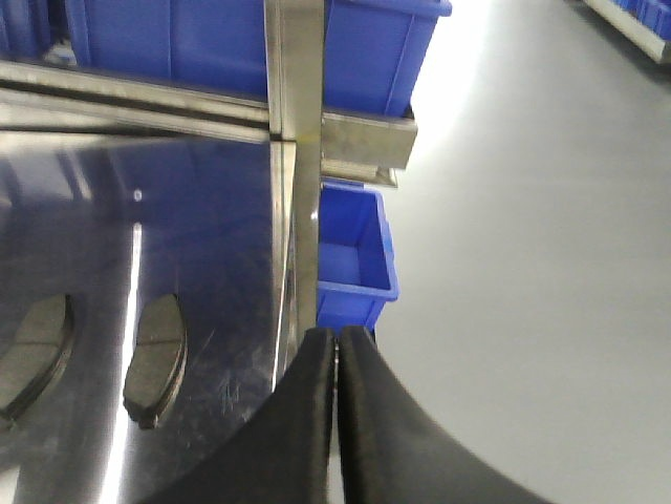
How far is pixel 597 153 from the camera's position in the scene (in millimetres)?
2636

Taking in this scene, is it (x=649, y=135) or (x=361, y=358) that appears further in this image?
(x=649, y=135)

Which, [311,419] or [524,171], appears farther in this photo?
[524,171]

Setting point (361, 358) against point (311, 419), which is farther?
point (361, 358)

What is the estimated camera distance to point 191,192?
0.56 m

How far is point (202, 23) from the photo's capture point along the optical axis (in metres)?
0.65

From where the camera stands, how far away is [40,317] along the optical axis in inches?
15.89

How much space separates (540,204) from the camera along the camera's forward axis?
7.449ft

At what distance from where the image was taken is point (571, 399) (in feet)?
5.03

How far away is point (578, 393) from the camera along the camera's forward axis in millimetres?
1552

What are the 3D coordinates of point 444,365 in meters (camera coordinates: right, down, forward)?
(0.328, 0.395, 1.579)

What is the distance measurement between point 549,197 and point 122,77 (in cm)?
204.7

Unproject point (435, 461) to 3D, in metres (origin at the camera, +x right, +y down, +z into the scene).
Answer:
(0.013, 0.030, 0.070)

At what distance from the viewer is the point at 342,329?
0.12 meters

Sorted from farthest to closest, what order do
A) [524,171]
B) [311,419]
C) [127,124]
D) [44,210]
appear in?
[524,171]
[127,124]
[44,210]
[311,419]

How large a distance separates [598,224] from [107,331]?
7.187 feet

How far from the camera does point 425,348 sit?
1626 millimetres

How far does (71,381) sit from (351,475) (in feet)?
1.20

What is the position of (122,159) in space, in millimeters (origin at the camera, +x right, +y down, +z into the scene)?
(-240, -85, 594)

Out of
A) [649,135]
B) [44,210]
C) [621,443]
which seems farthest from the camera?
[649,135]

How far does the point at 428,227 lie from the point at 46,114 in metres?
1.63

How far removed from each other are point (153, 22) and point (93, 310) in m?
0.39

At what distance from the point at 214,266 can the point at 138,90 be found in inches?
12.04
